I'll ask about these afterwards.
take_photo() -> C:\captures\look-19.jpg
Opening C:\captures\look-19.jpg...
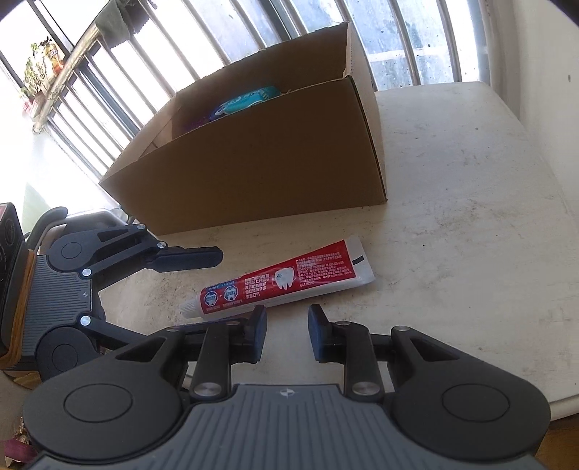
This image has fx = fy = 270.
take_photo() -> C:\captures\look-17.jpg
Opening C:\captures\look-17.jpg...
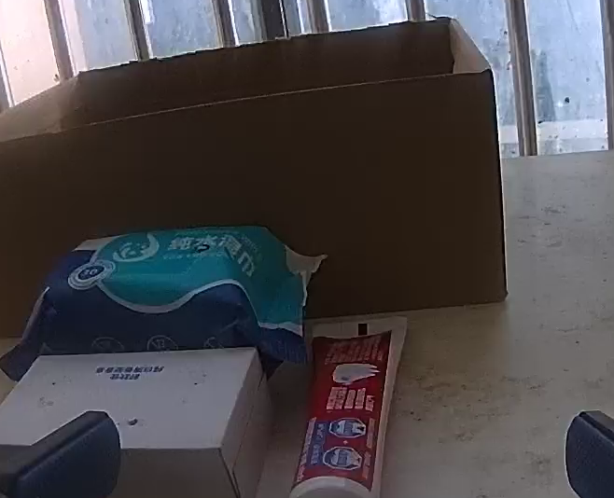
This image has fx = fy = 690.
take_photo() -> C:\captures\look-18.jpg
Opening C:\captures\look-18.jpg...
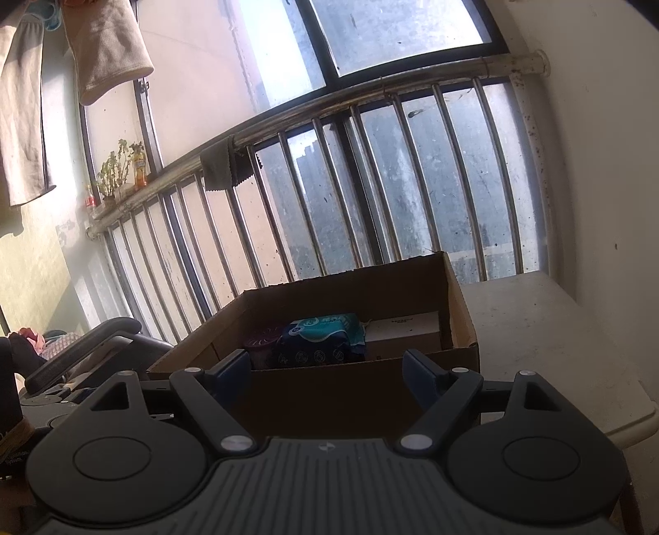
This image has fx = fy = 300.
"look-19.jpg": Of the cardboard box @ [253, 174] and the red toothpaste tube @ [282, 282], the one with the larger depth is the cardboard box.
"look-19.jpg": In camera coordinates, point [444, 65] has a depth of 56.7 centimetres.
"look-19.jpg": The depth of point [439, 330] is 14.3 centimetres.
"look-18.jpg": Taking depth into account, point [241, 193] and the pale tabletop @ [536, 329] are 94.5 centimetres apart.
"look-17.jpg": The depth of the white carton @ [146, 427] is 21.9 centimetres.
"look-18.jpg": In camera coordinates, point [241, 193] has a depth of 99.5 centimetres.
